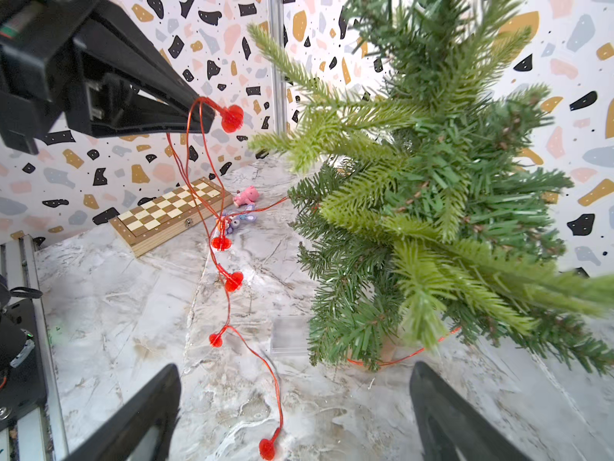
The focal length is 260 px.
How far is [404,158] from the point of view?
181 mm

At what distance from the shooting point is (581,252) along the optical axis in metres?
0.494

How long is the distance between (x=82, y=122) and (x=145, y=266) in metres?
0.397

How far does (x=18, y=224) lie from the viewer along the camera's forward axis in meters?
0.532

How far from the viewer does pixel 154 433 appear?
0.259 ft

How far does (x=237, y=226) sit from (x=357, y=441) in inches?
16.21

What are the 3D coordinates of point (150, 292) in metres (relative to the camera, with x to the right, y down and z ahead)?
(-0.277, 0.102, 0.443)

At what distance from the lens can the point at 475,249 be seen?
0.138 m

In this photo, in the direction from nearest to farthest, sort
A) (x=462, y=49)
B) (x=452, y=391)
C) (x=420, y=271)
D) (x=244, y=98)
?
(x=452, y=391)
(x=420, y=271)
(x=462, y=49)
(x=244, y=98)

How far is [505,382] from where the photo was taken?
1.162 feet

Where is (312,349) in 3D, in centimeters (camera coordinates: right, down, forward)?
(0.5, 10.8, 25.2)

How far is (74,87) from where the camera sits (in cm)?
13.6

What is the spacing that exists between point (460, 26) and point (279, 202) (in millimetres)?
538

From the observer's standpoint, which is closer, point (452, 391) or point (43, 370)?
point (452, 391)

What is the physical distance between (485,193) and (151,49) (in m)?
0.217

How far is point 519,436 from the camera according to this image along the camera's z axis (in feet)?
1.021

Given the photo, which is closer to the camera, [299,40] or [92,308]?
[92,308]

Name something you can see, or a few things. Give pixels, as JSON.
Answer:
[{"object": "string lights", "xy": [228, 279]}]
